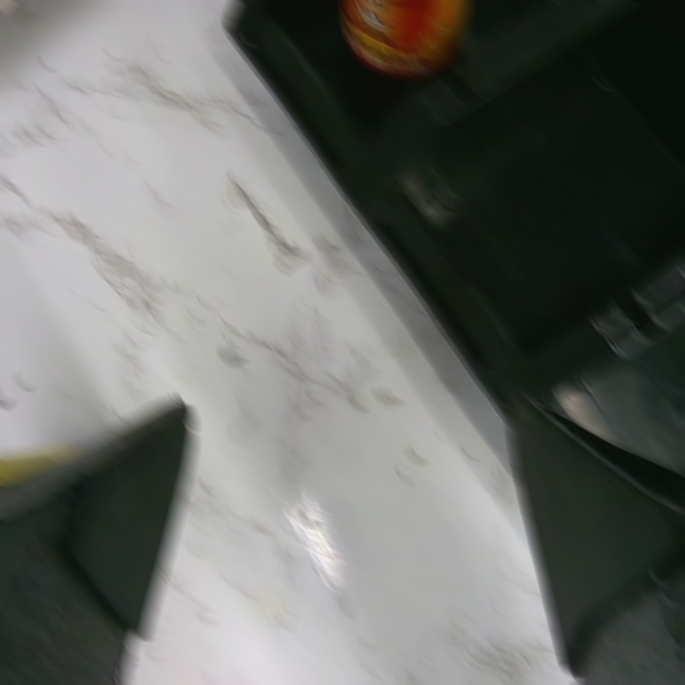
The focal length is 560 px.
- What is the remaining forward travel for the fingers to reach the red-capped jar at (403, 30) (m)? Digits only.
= 0.177
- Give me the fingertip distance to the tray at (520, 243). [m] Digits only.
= 0.195
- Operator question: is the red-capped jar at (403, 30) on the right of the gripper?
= Yep.
